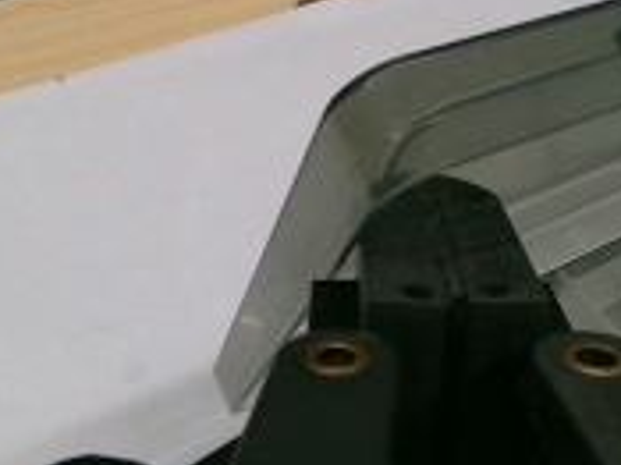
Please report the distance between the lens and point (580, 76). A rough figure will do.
9 cm
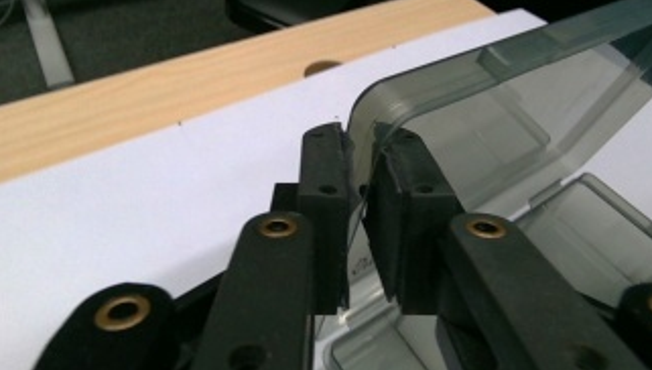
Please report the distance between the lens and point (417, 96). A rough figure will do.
9 cm
